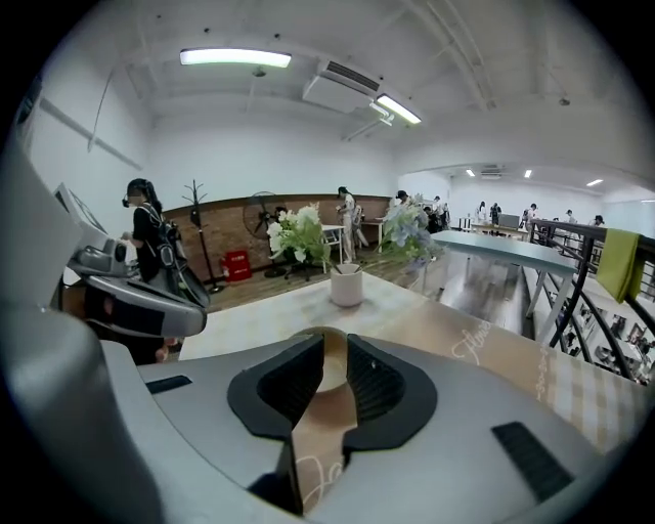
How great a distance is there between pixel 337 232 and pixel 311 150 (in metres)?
1.743

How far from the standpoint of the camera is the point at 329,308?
1.237ft

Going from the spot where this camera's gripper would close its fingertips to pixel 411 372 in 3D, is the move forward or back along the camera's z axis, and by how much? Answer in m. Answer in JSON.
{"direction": "back", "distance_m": 0.048}

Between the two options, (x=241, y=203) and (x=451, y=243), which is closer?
(x=451, y=243)

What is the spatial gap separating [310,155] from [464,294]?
134.69 inches

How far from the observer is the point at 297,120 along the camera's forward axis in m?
2.312

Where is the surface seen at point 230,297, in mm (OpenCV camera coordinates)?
(-1491, 521, 1913)

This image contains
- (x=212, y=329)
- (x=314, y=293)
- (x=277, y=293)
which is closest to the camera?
(x=212, y=329)

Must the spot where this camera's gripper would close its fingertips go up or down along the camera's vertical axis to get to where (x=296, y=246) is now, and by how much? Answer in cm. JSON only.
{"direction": "up", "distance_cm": 9.1}

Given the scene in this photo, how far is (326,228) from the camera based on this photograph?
241.7 cm

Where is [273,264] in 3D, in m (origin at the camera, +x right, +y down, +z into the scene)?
(-1.208, 0.077, 2.875)

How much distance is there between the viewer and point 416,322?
0.299 metres

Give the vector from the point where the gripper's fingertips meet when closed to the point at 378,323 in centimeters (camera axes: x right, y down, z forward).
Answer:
(9.7, 8.3, 20.4)

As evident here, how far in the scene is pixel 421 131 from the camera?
284.5 centimetres

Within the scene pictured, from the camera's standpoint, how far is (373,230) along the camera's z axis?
12.843 feet

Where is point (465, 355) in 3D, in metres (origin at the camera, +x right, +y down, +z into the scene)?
(0.222, 0.164, 0.193)

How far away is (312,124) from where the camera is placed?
8.146 feet

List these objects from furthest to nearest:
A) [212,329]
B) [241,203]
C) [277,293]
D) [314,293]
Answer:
1. [241,203]
2. [277,293]
3. [314,293]
4. [212,329]

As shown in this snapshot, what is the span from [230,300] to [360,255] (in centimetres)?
267.7

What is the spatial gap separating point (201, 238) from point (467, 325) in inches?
110.11

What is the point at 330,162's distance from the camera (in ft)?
9.526

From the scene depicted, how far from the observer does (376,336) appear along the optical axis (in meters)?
0.277

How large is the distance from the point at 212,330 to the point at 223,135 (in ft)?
10.132

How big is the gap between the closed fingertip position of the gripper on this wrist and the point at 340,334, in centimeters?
14.4

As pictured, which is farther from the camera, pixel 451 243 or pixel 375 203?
pixel 375 203

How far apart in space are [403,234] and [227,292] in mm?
2576

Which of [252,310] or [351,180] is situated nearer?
[252,310]
